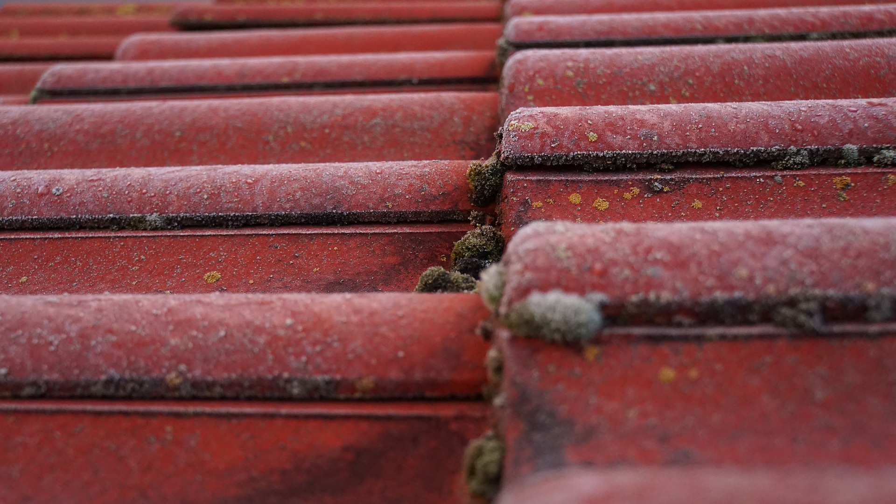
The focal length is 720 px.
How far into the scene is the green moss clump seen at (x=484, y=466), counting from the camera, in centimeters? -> 39.5
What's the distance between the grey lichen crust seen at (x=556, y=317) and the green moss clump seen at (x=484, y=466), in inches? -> 3.6
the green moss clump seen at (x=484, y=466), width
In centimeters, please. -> 2.1
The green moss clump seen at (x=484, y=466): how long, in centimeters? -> 3.6
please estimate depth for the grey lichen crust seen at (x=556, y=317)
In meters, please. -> 0.395
